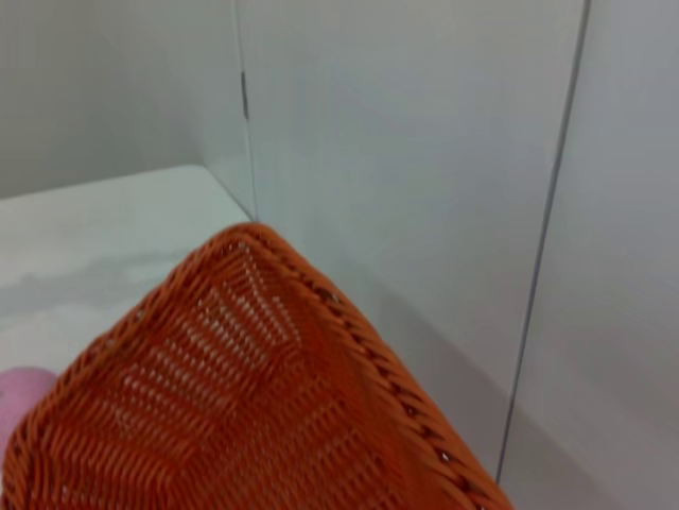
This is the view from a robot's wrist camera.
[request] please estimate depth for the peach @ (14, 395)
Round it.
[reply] That's 45 cm.
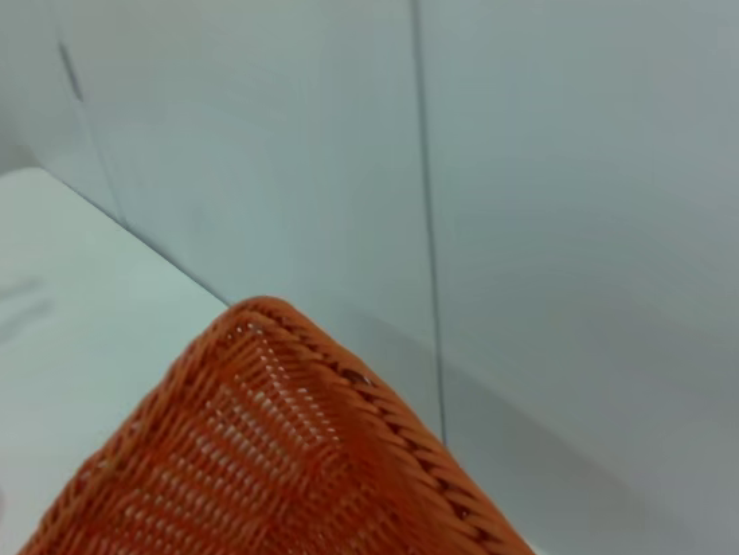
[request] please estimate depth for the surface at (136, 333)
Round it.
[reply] That's 60 cm.
